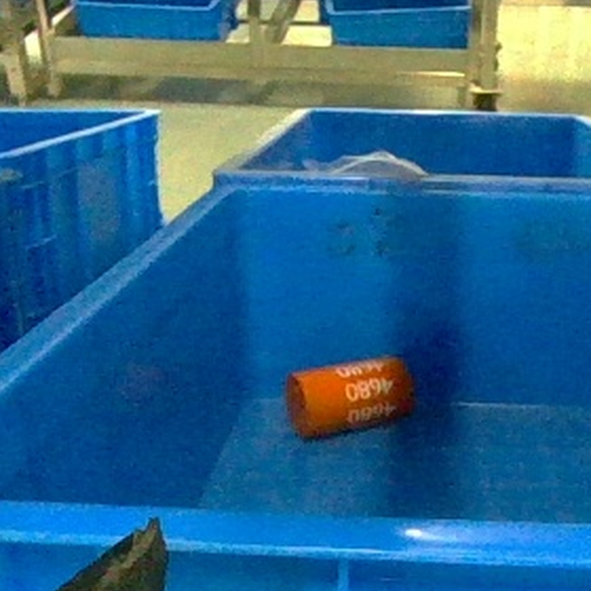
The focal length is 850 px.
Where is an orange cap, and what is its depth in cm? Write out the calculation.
Location: (347, 397)
Edge pixels: (287, 409), (412, 384)
Size in pixels = √((412 - 287)² + (409 - 384)²) = 127 px
Physical size ≈ 8.6 cm
Distance from the camera = focal length × physical size / size in pixels = 850 × 8.6 / 127 = 57.6 cm
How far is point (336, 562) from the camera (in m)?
0.18
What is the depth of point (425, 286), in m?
0.59
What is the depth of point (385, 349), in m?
0.61
